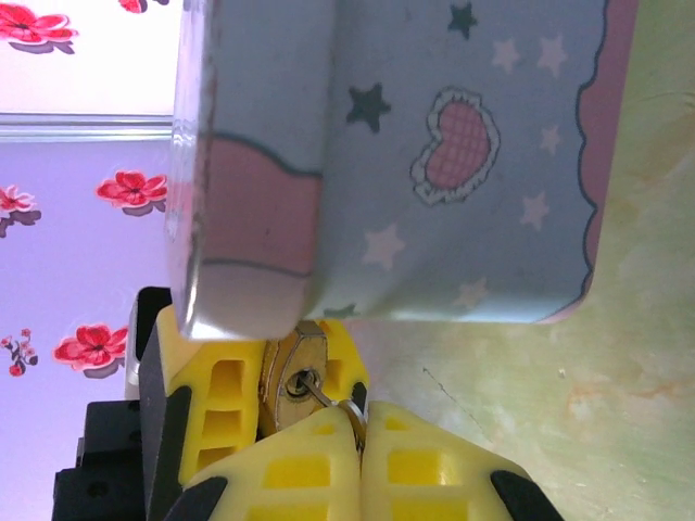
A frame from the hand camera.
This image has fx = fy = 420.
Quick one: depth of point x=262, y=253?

approximately 6.2 cm

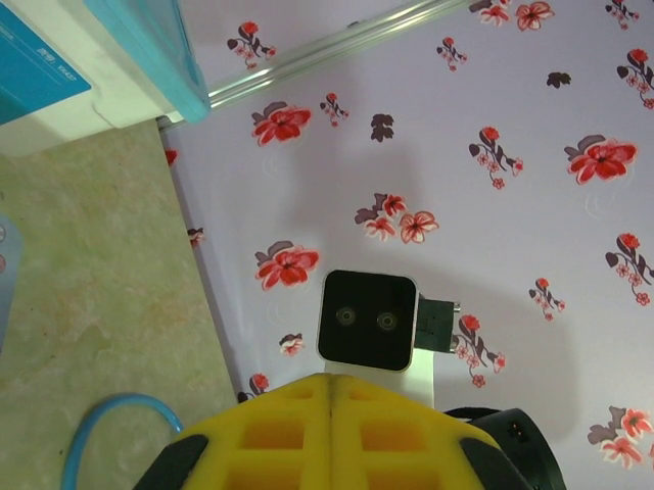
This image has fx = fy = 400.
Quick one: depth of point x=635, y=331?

approximately 63.9 cm

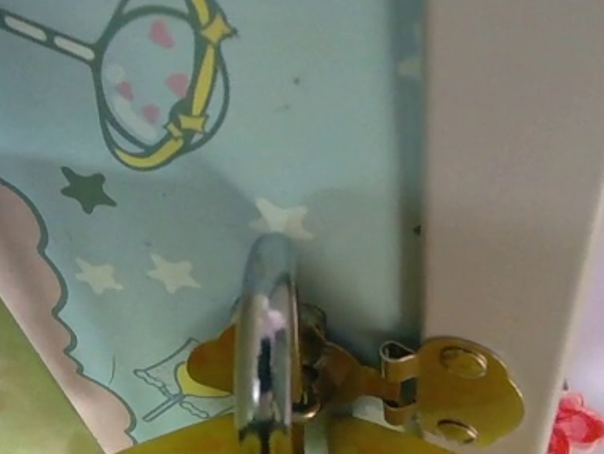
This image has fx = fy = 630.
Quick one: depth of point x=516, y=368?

approximately 7.4 cm

